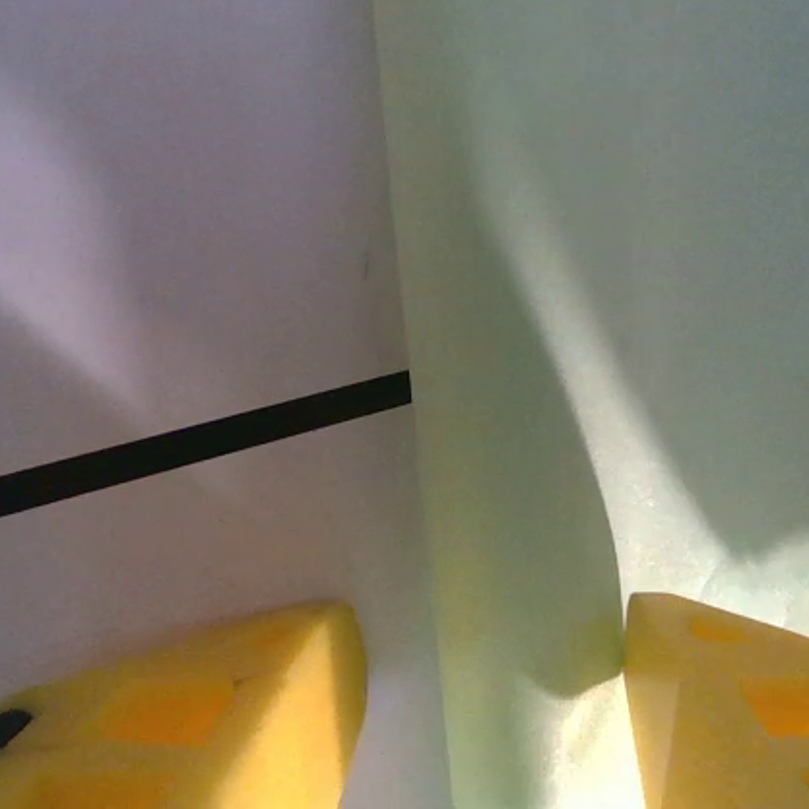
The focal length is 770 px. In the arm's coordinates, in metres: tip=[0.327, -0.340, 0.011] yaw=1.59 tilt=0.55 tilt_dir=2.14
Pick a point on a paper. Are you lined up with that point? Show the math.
Paper: at (668, 227)
Where the gripper would land: (468, 613)
Gap right in the picture ≈ 0.029 m
Gap up in the picture ≈ 0.047 m
Picture right, in the arm's axes = (cos(yaw), sin(yaw)) = (cos(1.59), sin(1.59)) = (-0.019, 1.000)
Picture up, in the arm's axes = (-sin(yaw), cos(yaw)) = (-1.000, -0.019)
Move = gap right × picture right + gap up × picture up = 0.029 × (-0.019, 1.000) + 0.047 × (-1.000, -0.019) = (-0.048, 0.028) m
Target = tip + move = (0.327, -0.340) + (-0.048, 0.028) = (0.279, -0.312) m
Length of the move = √((-0.048)² + 0.028²) = 0.056 m
Lined up (within 0.02 m)? 0.056 ≥ 0.02, so no
